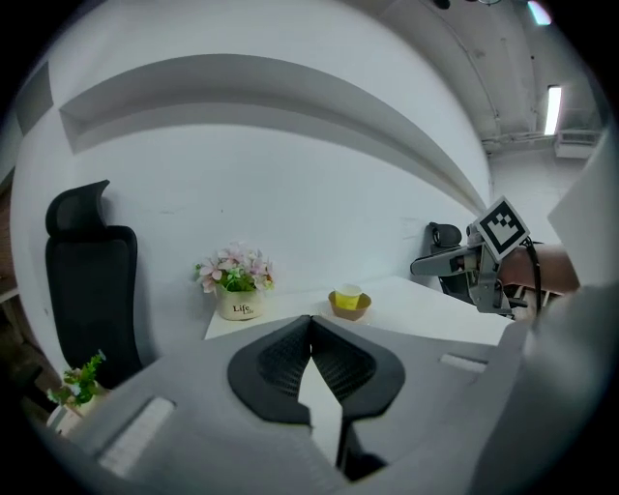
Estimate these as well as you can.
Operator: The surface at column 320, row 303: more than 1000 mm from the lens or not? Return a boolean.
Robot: false
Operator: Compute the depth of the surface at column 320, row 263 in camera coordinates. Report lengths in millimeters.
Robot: approximately 538 mm
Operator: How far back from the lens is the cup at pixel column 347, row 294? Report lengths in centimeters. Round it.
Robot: approximately 36 cm
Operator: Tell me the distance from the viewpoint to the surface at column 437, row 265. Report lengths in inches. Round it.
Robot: approximately 7 in
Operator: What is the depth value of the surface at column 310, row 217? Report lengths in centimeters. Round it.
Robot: approximately 50 cm
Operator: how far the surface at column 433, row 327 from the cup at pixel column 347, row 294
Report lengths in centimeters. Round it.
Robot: approximately 26 cm
